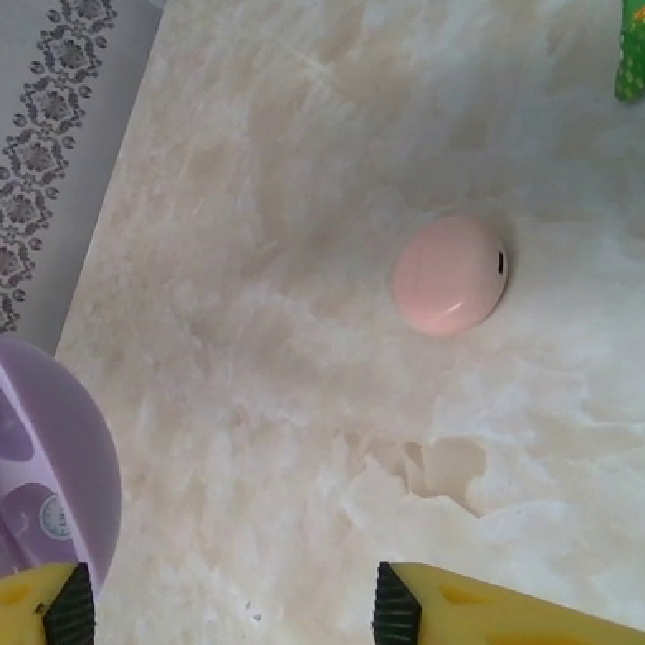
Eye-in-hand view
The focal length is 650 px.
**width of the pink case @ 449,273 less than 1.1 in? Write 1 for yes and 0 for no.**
0

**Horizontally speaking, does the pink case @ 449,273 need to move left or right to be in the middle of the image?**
left

